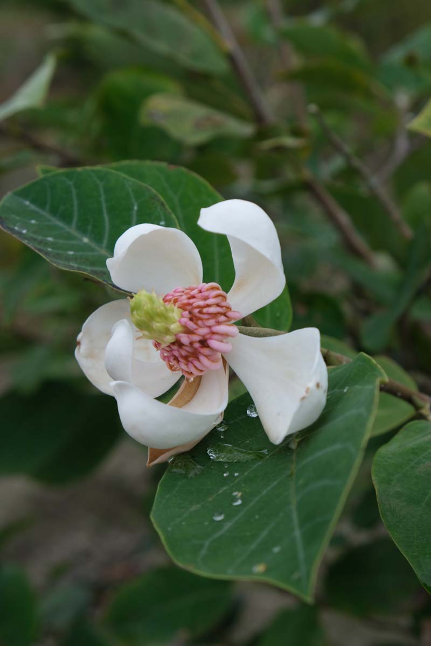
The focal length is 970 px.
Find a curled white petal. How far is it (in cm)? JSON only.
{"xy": [172, 418], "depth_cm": 31.4}
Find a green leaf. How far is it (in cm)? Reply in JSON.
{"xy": [270, 490], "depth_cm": 30.5}
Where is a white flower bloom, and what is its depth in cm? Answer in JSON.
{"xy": [203, 387], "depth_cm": 34.9}
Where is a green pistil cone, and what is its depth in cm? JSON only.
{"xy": [155, 317], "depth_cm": 33.1}
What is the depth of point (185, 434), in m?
0.32
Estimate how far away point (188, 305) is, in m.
0.34
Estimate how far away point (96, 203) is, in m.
0.39
